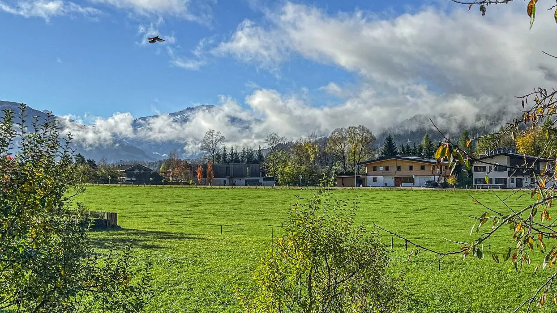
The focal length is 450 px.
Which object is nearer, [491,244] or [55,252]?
[55,252]

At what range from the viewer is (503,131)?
3.44 m

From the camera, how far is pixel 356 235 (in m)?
7.90

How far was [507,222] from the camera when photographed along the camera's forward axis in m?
3.17

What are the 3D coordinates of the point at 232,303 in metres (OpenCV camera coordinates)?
(-1.56, 5.06, 15.76)

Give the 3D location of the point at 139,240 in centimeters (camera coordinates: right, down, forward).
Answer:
(-868, 528, 2900)

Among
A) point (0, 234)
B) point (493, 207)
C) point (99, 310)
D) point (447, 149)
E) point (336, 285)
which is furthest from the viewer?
point (493, 207)

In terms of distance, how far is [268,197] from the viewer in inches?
2364

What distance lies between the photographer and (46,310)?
588 cm

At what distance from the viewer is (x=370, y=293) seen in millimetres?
7566

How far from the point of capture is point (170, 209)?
48809 millimetres

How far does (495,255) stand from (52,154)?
5.84 meters

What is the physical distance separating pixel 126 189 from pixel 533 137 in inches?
2820

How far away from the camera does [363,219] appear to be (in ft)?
127

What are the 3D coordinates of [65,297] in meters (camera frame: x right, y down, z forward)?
(-2.68, 1.78, 5.89)

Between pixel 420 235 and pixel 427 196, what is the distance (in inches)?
1011

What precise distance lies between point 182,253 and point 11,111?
19.6 meters

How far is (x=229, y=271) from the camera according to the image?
68.7 feet

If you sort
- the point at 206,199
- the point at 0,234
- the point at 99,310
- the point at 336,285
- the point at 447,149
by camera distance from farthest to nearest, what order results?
the point at 206,199 > the point at 99,310 > the point at 336,285 > the point at 0,234 > the point at 447,149

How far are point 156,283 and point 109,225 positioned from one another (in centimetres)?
1859

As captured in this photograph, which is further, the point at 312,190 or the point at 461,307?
the point at 312,190

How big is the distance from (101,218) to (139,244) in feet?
31.9

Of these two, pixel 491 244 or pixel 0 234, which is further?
pixel 491 244
